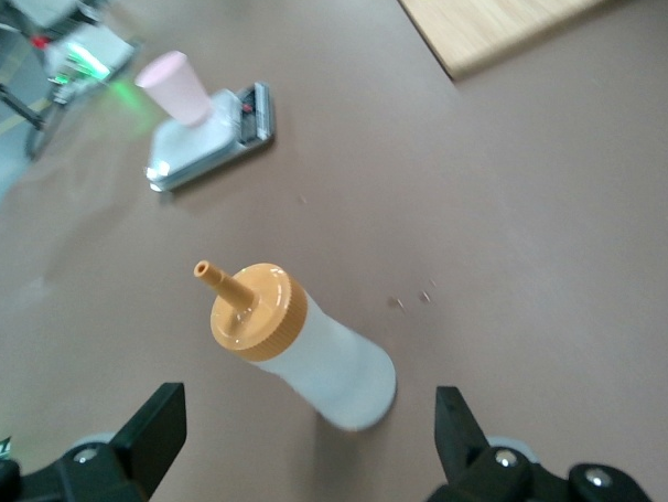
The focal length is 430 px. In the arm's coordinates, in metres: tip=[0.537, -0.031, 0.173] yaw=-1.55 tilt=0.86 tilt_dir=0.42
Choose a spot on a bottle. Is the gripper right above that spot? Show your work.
Bottle: at (265, 319)
Where the gripper would land: (433, 468)
Offset right in the picture ≈ -0.040 m
Offset up in the picture ≈ 0.050 m
Picture right, in the arm's axes = (cos(yaw), sin(yaw)) = (cos(-1.55), sin(-1.55)) = (0.021, -1.000)
Picture up, in the arm's axes = (-sin(yaw), cos(yaw)) = (1.000, 0.021)
Move = offset right · picture right + offset up · picture up = -0.040 · (0.021, -1.000) + 0.050 · (1.000, 0.021) = (0.049, 0.041) m
Goal = tip + move = (0.537, -0.031) + (0.049, 0.041) = (0.586, 0.010) m
Length of the move = √(0.049² + 0.041²) = 0.064 m
Lined up (within 0.02 m)? 0.064 ≥ 0.02, so no
